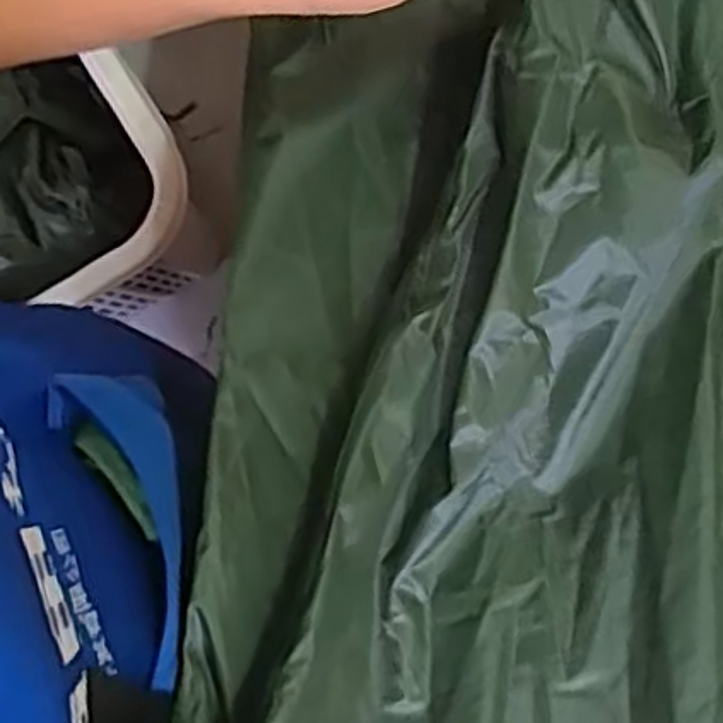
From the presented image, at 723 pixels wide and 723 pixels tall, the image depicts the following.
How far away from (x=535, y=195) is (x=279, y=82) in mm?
130

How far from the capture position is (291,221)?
1.416ft

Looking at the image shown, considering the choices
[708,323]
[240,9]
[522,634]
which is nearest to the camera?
[240,9]

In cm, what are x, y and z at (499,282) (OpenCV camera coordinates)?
(5.8, -3.3, 39.2)

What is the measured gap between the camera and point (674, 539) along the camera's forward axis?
0.405 meters

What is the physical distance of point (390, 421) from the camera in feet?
1.369

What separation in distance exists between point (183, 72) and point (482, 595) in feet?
3.619

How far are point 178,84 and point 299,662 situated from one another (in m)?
1.109

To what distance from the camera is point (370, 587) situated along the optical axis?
0.438 m

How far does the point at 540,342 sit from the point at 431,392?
5.3 centimetres

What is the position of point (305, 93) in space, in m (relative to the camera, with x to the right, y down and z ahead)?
(-0.025, -0.121, 0.429)

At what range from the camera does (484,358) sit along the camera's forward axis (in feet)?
1.315

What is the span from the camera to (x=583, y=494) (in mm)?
429

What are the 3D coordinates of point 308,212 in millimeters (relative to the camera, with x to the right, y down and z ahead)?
(-23, -68, 434)

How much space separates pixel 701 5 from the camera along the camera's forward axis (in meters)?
0.364

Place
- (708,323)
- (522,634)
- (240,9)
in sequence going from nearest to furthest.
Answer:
1. (240,9)
2. (708,323)
3. (522,634)

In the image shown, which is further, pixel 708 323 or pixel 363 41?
pixel 363 41

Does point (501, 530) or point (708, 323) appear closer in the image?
point (708, 323)

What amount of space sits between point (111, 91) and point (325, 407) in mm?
626

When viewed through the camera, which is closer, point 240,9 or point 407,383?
point 240,9

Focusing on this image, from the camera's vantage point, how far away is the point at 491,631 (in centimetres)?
43.4

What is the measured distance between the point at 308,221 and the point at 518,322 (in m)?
0.107

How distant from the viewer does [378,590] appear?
1.454 ft
